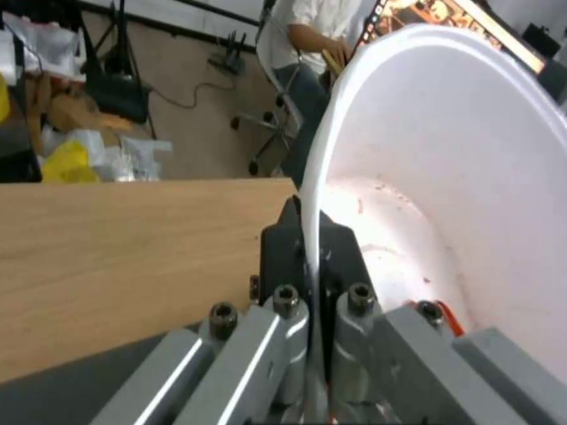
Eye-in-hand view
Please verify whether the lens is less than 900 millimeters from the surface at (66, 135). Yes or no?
no
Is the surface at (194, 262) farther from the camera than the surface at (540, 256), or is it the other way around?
the surface at (194, 262)
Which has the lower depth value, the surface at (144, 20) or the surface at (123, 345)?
the surface at (123, 345)
